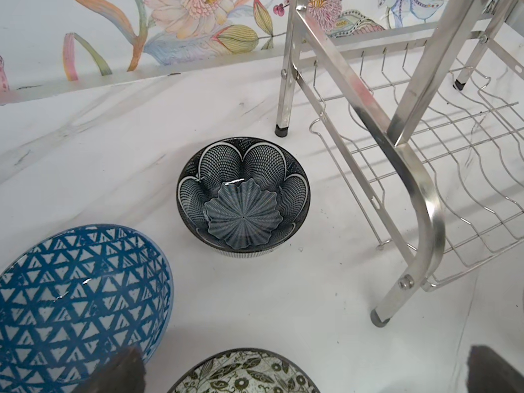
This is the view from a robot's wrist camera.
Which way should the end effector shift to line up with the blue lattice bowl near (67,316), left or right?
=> left
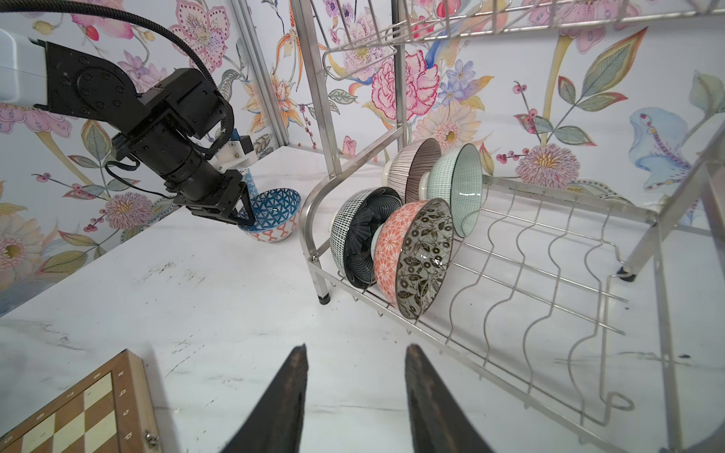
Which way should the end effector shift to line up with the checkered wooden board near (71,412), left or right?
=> left
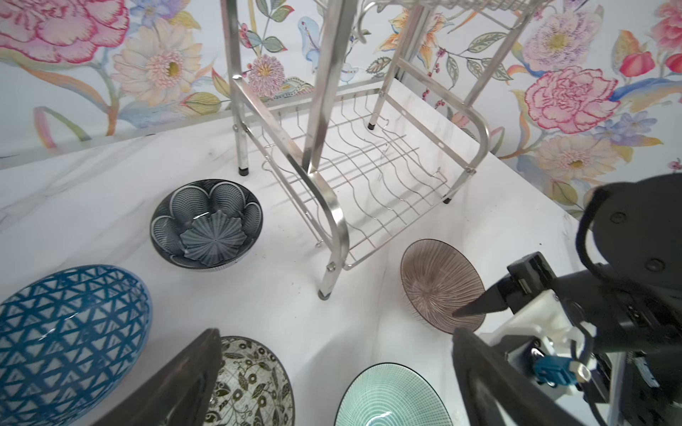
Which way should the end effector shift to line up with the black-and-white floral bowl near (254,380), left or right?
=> left
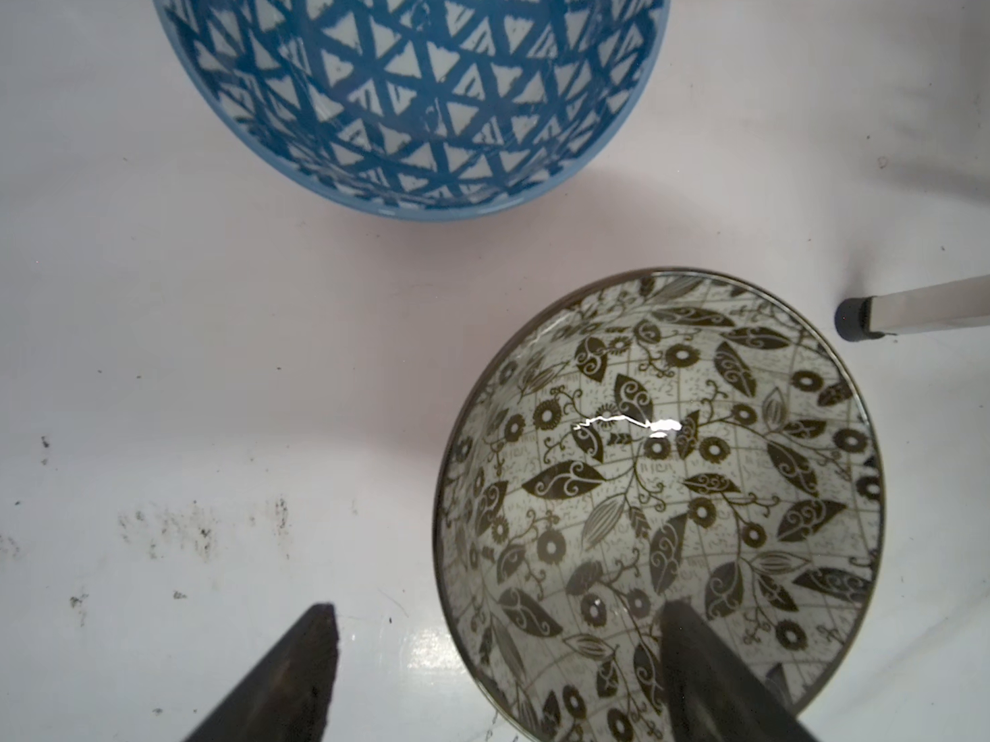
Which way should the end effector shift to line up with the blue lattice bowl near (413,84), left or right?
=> left
